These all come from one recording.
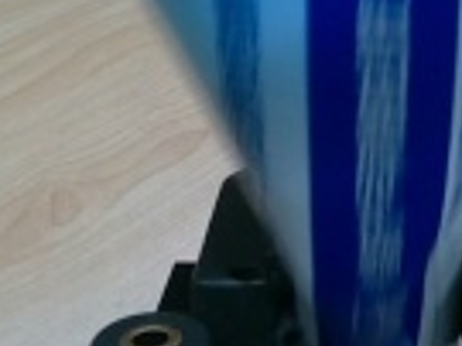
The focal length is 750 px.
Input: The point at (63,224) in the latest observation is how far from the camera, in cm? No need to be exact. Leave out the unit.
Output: 26
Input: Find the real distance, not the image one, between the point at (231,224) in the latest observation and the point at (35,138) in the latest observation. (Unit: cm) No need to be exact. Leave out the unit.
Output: 21
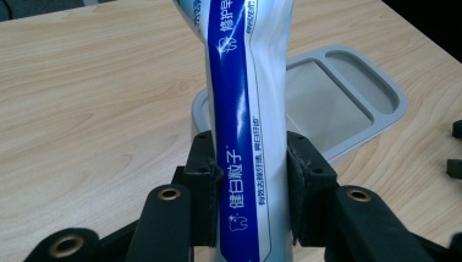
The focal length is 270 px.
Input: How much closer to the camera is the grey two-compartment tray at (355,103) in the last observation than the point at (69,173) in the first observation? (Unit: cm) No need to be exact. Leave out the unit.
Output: 8
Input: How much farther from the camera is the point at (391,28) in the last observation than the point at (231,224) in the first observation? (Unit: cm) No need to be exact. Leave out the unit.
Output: 36
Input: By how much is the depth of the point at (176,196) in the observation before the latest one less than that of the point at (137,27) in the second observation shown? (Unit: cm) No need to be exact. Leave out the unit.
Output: 8
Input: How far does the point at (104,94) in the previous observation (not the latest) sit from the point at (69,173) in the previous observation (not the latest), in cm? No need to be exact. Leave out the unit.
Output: 4
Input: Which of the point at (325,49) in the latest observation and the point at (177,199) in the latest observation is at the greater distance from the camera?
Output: point at (325,49) in the latest observation
